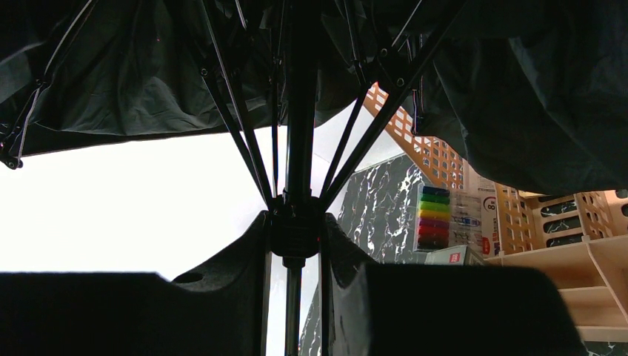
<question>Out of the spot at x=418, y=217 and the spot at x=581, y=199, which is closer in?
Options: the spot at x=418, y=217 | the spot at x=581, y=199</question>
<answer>the spot at x=581, y=199</answer>
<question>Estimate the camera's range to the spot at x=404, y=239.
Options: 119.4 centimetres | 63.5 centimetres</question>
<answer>63.5 centimetres</answer>
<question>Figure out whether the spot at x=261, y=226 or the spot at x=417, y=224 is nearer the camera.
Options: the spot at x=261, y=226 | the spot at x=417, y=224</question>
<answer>the spot at x=261, y=226</answer>
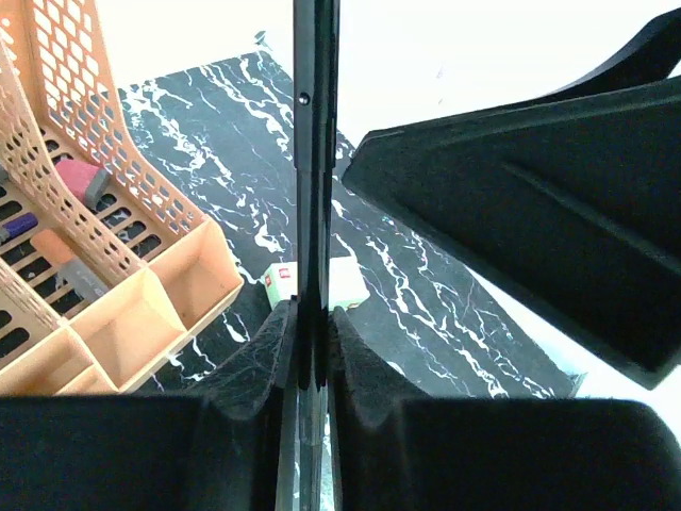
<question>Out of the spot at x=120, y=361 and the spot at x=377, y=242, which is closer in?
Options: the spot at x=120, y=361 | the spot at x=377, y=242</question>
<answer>the spot at x=120, y=361</answer>
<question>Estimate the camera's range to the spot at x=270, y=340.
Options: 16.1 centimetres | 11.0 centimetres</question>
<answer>11.0 centimetres</answer>
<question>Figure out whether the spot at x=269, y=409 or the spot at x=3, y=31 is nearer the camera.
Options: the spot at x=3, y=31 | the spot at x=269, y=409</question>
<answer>the spot at x=269, y=409</answer>
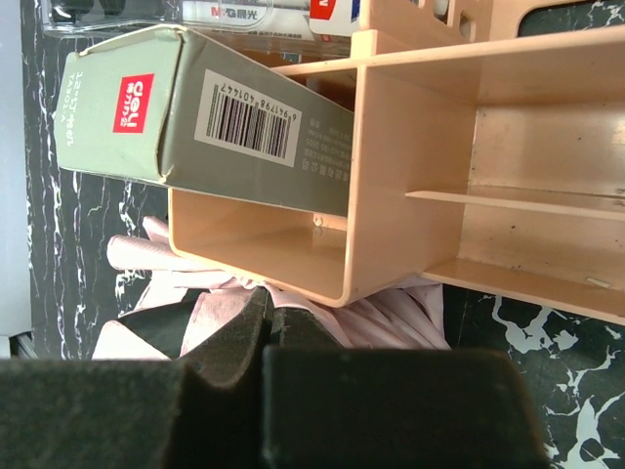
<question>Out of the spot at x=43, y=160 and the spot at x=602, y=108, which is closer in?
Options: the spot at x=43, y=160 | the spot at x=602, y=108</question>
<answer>the spot at x=602, y=108</answer>
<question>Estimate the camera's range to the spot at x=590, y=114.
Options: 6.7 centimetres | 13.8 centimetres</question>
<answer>13.8 centimetres</answer>
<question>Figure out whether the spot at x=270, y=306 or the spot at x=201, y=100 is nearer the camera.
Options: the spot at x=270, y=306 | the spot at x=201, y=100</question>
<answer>the spot at x=201, y=100</answer>
